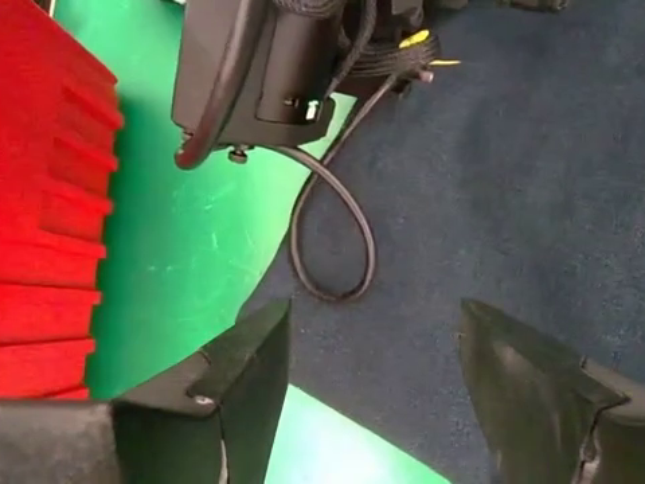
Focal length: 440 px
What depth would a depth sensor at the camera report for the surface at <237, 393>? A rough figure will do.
0.06 m
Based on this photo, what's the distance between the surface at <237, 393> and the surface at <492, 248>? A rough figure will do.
0.20 m
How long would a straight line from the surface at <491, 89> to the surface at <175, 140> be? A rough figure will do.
0.22 m
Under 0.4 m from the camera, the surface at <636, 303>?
yes
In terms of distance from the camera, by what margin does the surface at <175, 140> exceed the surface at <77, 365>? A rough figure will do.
0.05 m
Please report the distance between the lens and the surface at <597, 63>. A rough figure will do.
0.22 m
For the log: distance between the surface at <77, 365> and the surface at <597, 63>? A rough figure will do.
0.35 m
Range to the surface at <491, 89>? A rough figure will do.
0.24 m
